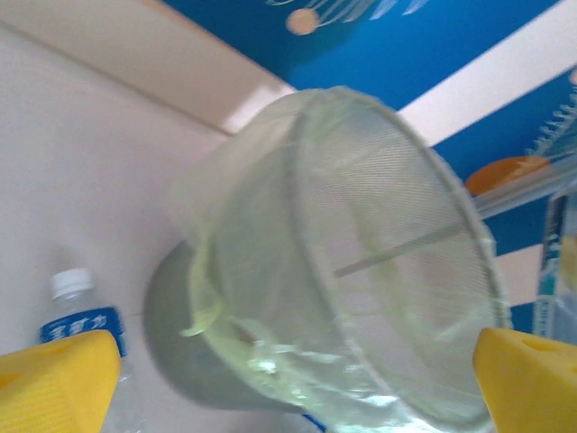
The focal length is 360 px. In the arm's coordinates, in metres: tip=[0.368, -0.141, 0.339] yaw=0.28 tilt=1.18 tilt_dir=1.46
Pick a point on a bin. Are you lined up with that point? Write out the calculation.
Bin: at (361, 271)
Spot straight below the gripper: (38, 416)
Gap right in the picture ≈ 0.268 m
Gap up in the picture ≈ 0.159 m
Picture right, in the arm's axes = (cos(yaw), sin(yaw)) = (cos(0.28), sin(0.28)) = (0.961, 0.276)
Picture up, in the arm's axes = (-sin(yaw), cos(yaw)) = (-0.276, 0.961)
Move = gap right * picture right + gap up * picture up = 0.268 * (0.961, 0.276) + 0.159 * (-0.276, 0.961) = (0.214, 0.227) m
Target = tip + move = (0.368, -0.141) + (0.214, 0.227) = (0.582, 0.086) m
Distance to move = sqrt(0.214^2 + 0.227^2) = 0.312 m
Lined up (within 0.02 m)? 0.312 >= 0.02, so no
